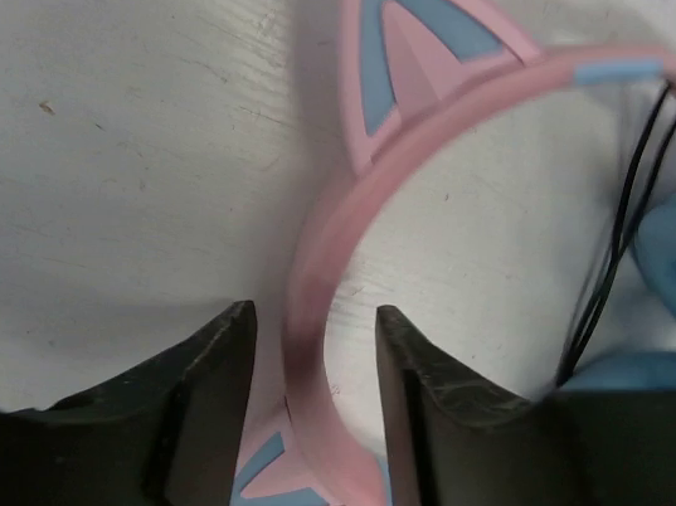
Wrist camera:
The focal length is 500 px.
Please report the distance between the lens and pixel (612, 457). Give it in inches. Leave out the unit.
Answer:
1.3
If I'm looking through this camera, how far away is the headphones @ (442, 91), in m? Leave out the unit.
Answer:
0.127
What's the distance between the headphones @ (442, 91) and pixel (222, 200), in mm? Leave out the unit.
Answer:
68
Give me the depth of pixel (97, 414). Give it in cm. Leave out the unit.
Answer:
6.8
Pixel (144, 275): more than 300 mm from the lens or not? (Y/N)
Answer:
N.
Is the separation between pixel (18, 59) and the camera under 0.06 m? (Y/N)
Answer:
N.
